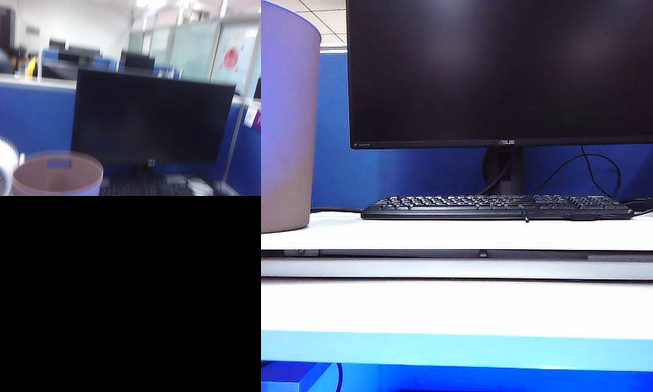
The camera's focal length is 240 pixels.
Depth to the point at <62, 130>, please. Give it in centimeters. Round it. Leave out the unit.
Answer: 97
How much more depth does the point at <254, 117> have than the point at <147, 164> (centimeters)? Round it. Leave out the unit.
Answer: 15
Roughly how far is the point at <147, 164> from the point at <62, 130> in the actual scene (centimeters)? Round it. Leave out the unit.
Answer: 36
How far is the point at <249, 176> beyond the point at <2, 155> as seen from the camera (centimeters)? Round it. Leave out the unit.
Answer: 40
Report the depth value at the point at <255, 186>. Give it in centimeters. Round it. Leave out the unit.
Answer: 107
